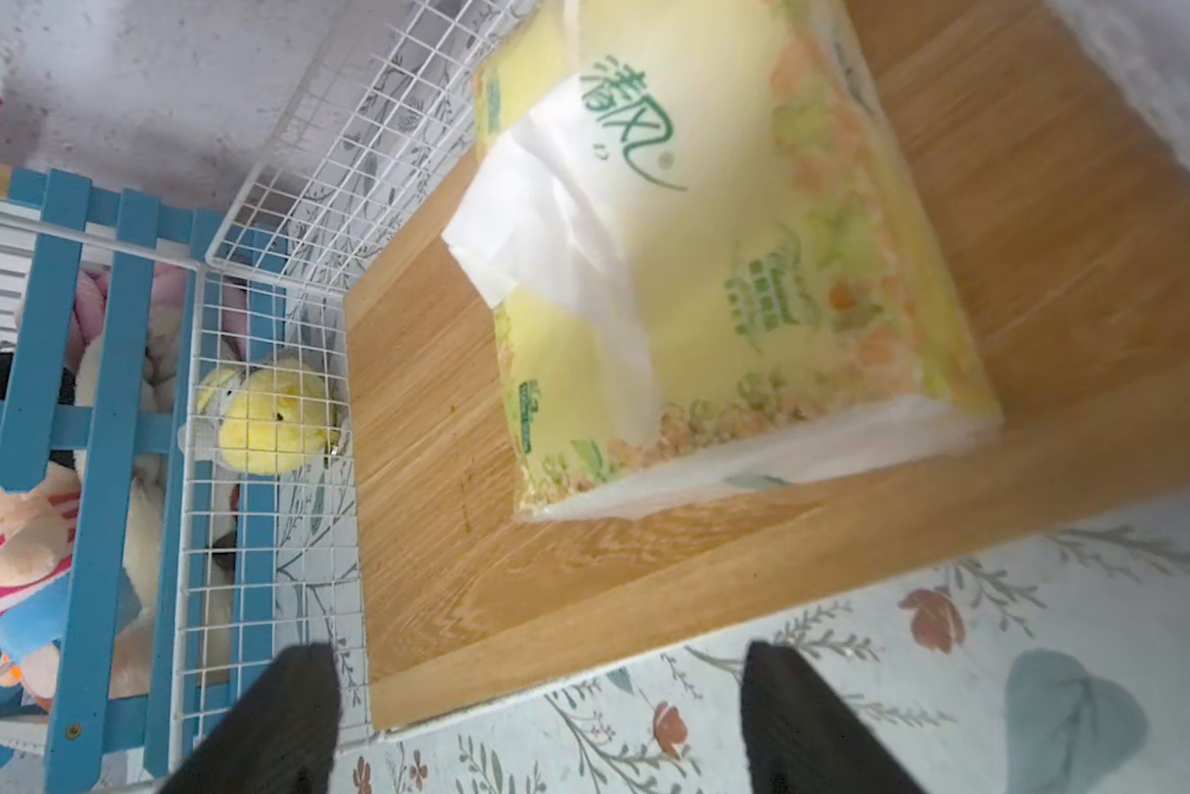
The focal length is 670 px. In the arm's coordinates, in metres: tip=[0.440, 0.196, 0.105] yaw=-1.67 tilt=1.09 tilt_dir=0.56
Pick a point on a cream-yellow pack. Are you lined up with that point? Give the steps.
Cream-yellow pack: at (694, 245)
Going straight down, the gripper lands at: (855, 636)
Error right in the picture ≈ 0.011 m, after correcting for the viewing angle (in raw pixels, the point is left of the landing spot)
Error up in the picture ≈ 0.067 m
Picture right, in the arm's axes = (cos(yaw), sin(yaw)) = (cos(-1.67), sin(-1.67)) = (-0.099, -0.995)
Picture up, in the arm's axes = (-sin(yaw), cos(yaw)) = (0.995, -0.099)
Move = error right × picture right + error up × picture up = 0.011 × (-0.099, -0.995) + 0.067 × (0.995, -0.099) = (0.066, -0.018) m
Goal = tip + move = (0.440, 0.196) + (0.066, -0.018) = (0.506, 0.178) m
Distance to move = √(0.066² + (-0.018)²) = 0.068 m
Lined up (within 0.02 m)? 0.068 ≥ 0.02, so no
